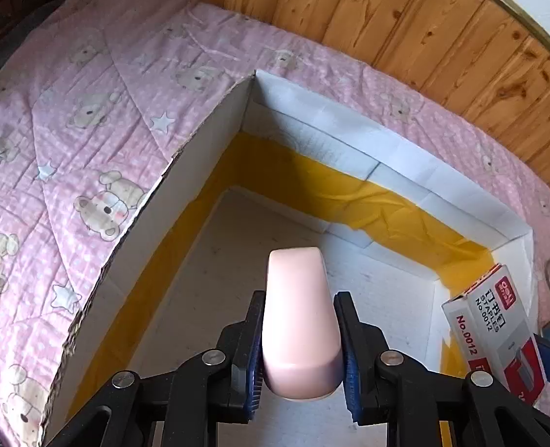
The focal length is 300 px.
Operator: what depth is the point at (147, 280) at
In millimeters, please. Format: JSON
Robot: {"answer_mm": 138}
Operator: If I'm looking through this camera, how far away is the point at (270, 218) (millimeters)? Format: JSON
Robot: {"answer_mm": 248}
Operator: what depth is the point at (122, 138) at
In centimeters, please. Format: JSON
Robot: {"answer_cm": 25.5}
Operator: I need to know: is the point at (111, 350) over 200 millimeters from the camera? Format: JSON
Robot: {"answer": false}
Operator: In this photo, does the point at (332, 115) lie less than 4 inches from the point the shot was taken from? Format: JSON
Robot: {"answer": false}
